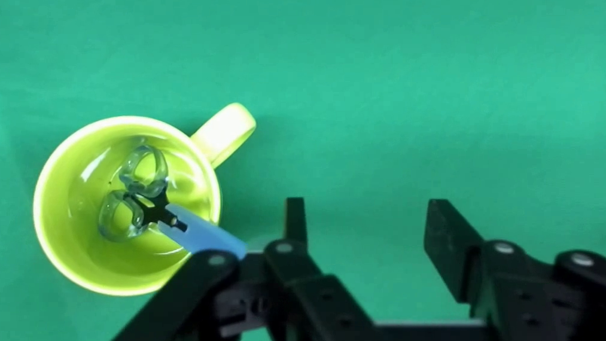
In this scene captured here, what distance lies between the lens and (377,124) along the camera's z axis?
0.331m

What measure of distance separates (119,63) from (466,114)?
10.18 inches

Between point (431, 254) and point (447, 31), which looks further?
point (447, 31)

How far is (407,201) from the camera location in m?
0.331

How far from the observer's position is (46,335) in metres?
0.284

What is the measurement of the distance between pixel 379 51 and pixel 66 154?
23.0cm

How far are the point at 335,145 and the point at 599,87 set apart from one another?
221 millimetres

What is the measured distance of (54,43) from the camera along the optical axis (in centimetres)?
29.9

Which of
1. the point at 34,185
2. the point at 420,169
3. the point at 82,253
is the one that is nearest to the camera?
the point at 82,253

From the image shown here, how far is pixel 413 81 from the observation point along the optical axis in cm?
33.7

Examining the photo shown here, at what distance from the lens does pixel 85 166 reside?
22.7 centimetres

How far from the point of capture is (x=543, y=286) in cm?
10.2

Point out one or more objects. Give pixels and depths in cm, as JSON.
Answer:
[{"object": "mug", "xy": [67, 221], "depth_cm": 21.8}, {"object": "blue scissors", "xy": [203, 236], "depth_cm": 20.3}]

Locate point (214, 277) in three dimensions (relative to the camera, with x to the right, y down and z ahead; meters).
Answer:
(-0.022, 0.027, 0.109)

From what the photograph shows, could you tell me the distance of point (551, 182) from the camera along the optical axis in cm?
35.0

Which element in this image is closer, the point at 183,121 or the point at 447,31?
the point at 183,121

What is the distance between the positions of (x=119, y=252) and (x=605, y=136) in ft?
1.222

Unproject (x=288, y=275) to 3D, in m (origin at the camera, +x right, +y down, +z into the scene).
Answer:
(-0.004, 0.026, 0.110)
